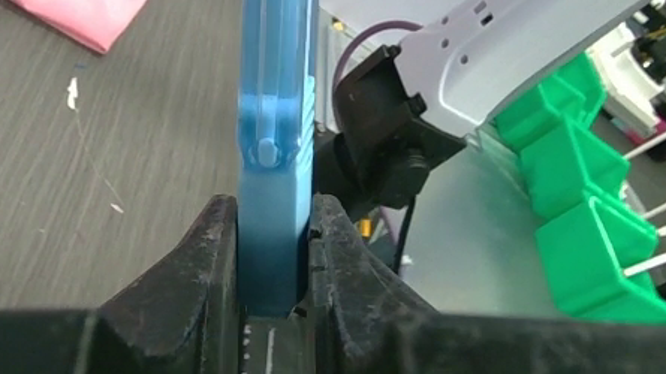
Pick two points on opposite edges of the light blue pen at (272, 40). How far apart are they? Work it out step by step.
Real size ≈ 1.2 cm
Edge pixels: (243, 39), (314, 42)
Size in the image = √((314 − 243)² + (42 − 39)²) = 71 px
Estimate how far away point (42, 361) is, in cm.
3.3
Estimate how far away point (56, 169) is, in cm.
39.7
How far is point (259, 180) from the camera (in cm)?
11.8
